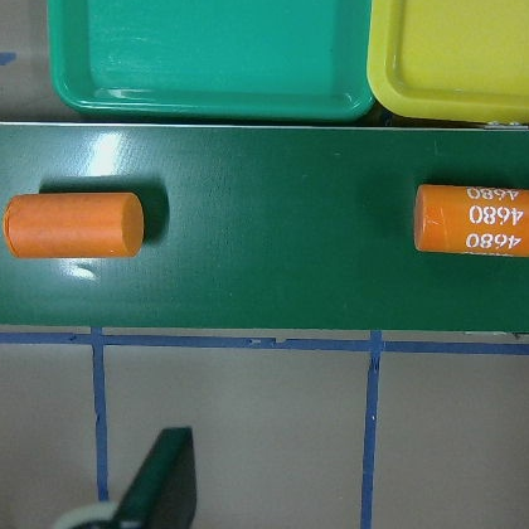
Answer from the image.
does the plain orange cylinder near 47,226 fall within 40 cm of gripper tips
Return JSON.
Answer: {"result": true}
